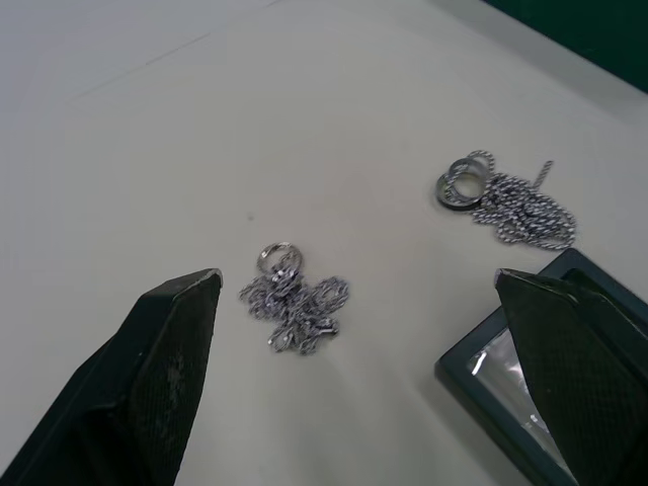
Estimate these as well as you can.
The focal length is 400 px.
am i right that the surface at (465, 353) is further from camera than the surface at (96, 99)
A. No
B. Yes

A

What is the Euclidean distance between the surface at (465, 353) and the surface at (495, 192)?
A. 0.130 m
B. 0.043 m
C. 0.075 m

C

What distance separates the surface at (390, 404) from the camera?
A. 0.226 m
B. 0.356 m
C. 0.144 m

C

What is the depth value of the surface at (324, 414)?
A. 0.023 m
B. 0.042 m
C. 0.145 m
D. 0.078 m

C

